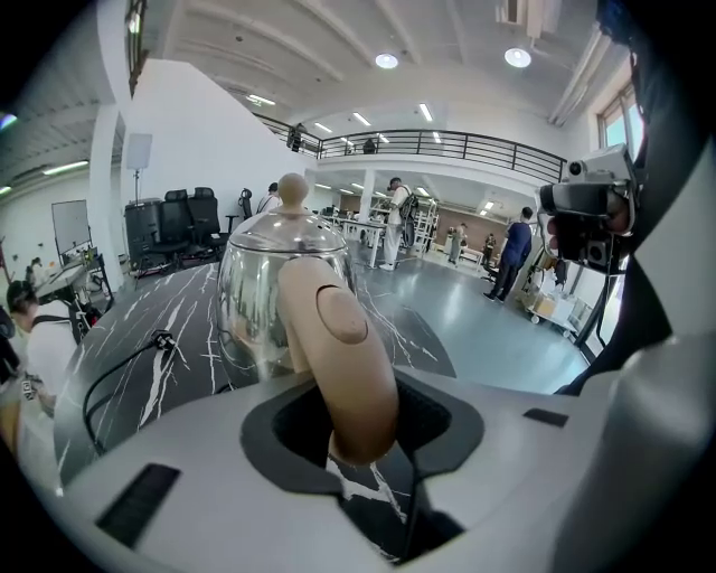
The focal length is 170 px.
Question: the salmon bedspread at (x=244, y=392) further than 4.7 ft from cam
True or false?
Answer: I don't see a salmon bedspread.

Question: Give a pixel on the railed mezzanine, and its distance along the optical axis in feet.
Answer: (x=448, y=139), 10.8 ft

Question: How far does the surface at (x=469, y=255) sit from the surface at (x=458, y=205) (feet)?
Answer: They're about 5.9 ft apart.

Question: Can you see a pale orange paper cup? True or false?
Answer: False

